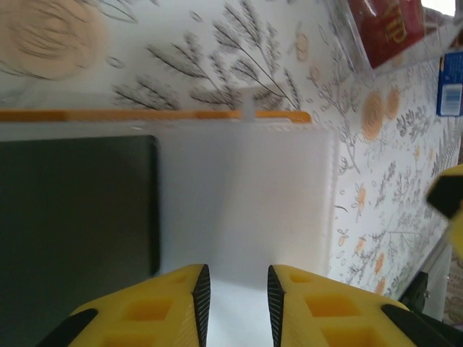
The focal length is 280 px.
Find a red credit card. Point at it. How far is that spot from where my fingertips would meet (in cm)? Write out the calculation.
Where the fingertips would meet: at (239, 277), depth ≈ 9.4 cm
Red credit card: at (383, 29), depth ≈ 17.2 cm
Forward = object depth - fingertip depth = 17.2 - 9.4 = 7.8 cm
Right of the fingertips ≈ 9.1 cm
Down from the fingertips ≈ -12.4 cm
Straight-line distance = √(forward² + right² + down²) = √(7.8² + 9.1² + (-12.4)²) = 17.2 cm
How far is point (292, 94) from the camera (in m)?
0.154
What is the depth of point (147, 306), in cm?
6.9
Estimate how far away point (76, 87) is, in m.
0.085
